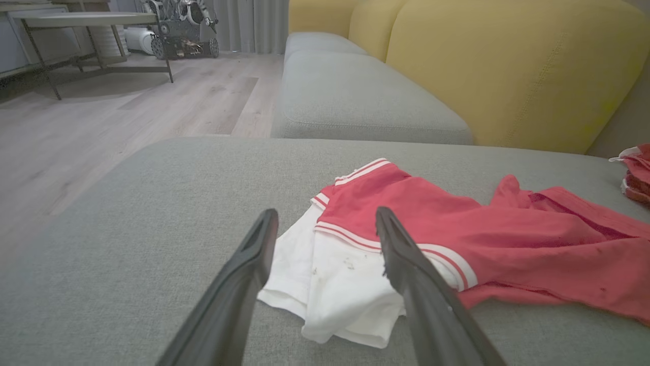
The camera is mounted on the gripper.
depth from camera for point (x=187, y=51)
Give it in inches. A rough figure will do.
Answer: 106 in
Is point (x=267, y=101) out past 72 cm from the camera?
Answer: Yes
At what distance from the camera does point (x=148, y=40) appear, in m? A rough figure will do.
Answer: 2.58 m
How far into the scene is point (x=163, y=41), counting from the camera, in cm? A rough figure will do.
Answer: 236 cm
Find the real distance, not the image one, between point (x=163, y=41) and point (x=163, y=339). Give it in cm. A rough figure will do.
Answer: 309 cm
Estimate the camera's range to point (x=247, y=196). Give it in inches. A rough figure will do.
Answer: 12 in
